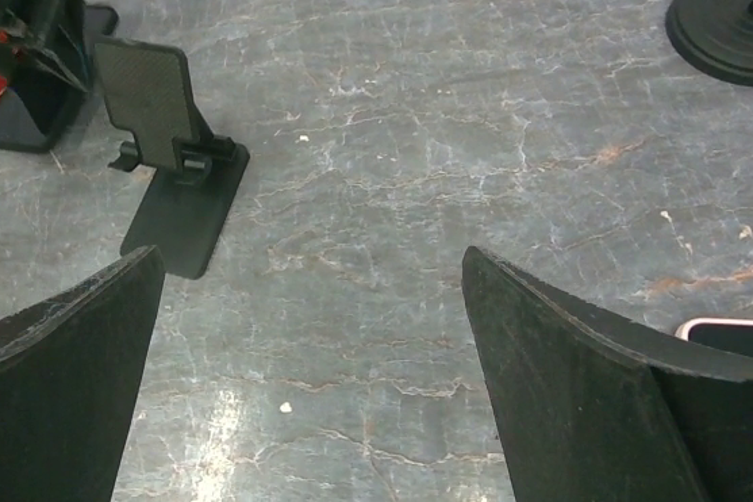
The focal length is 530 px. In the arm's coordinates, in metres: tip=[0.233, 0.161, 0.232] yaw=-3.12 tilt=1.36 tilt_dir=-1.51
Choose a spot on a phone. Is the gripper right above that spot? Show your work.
Phone: pixel (730, 336)
Going straight down, the gripper lands at: (371, 377)
Gap right in the picture ~ 0.215 m
Gap up in the picture ~ 0.015 m
Picture right, in the arm's axes = (cos(yaw), sin(yaw)) = (cos(-3.12), sin(-3.12)) = (-1.000, -0.022)
Picture up, in the arm's axes = (-sin(yaw), cos(yaw)) = (0.022, -1.000)
Move = gap right * picture right + gap up * picture up = 0.215 * (-1.000, -0.022) + 0.015 * (0.022, -1.000) = (-0.215, -0.020) m
Goal = tip + move = (0.233, 0.161) + (-0.215, -0.020) = (0.018, 0.141) m
Length of the move = sqrt((-0.215)**2 + (-0.020)**2) = 0.216 m
Lined up (within 0.02 m)? 0.216 >= 0.02, so no
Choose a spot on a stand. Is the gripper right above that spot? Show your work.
Stand: pixel (199, 164)
Going straight down, the gripper lands at: (371, 377)
Gap right in the picture ~ -0.106 m
Gap up in the picture ~ 0.132 m
Picture right, in the arm's axes = (cos(yaw), sin(yaw)) = (cos(-3.12), sin(-3.12)) = (-1.000, -0.022)
Picture up, in the arm's axes = (-sin(yaw), cos(yaw)) = (0.022, -1.000)
Move = gap right * picture right + gap up * picture up = -0.106 * (-1.000, -0.022) + 0.132 * (0.022, -1.000) = (0.109, -0.130) m
Goal = tip + move = (0.233, 0.161) + (0.109, -0.130) = (0.342, 0.031) m
Length of the move = sqrt(0.109**2 + (-0.130)**2) = 0.170 m
Lined up (within 0.02 m)? 0.170 >= 0.02, so no
